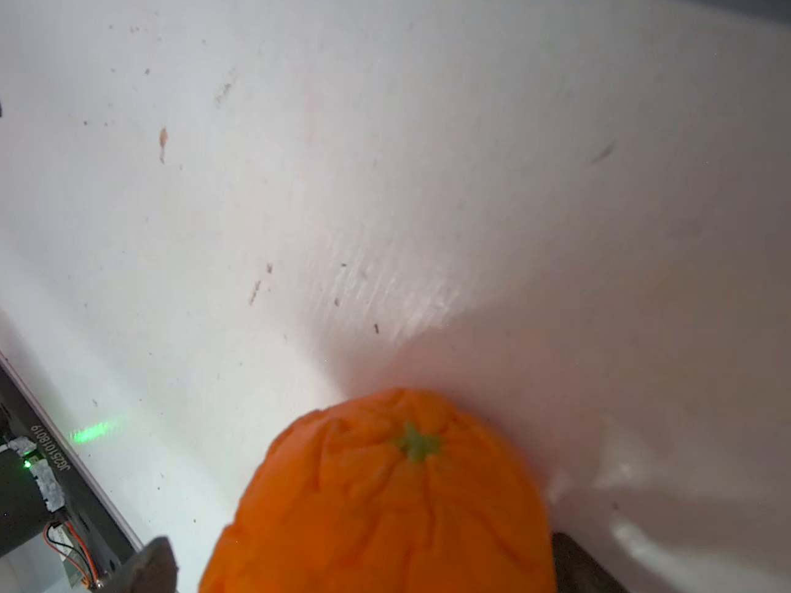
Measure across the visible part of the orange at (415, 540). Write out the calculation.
True size ≈ 6.1 cm
Opposite edges: (218, 540), (550, 540)
Size in the image = 550 - 218 = 332 px
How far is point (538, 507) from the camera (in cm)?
8.0
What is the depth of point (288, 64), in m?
0.10
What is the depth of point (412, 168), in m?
0.09
